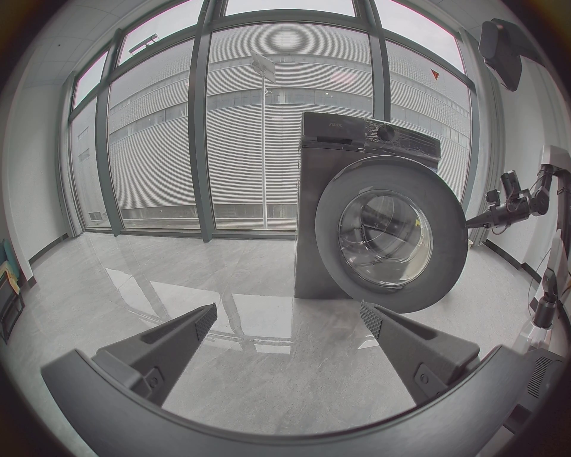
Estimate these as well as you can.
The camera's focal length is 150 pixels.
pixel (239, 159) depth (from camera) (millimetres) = 1196
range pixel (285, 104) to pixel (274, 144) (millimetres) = 334
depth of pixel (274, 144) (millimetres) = 1141
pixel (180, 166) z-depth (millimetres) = 1194
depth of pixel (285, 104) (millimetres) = 1001
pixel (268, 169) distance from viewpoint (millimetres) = 1224
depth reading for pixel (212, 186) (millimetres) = 1292
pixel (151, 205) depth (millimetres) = 1362
